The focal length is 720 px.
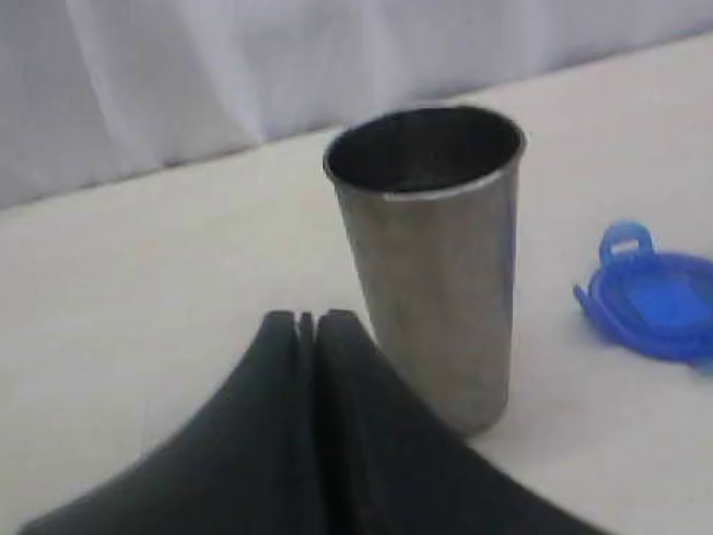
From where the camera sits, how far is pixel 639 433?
0.36m

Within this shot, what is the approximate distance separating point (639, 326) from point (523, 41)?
0.39 metres

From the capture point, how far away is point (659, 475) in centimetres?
33.6

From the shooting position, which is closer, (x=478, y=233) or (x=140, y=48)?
(x=478, y=233)

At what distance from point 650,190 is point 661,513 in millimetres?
270

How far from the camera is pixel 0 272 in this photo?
570mm

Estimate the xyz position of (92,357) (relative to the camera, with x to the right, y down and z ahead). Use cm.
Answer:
(-16.9, 5.7, 46.2)

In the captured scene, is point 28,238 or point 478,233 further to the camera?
point 28,238

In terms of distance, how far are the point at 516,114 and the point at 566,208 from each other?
0.557ft

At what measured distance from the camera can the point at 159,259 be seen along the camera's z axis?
0.55m

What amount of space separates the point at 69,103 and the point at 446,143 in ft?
1.35

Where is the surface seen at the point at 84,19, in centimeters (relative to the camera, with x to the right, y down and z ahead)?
(-22.9, -20.8, 58.3)

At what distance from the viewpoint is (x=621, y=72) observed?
2.294 feet

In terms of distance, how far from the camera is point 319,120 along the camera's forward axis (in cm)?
69.2

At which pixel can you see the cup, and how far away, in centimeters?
(428, 259), 29.8 centimeters

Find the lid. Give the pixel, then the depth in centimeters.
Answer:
(672, 307), 41.8 centimeters

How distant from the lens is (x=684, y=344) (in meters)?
0.39

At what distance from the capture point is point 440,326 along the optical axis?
0.32 meters
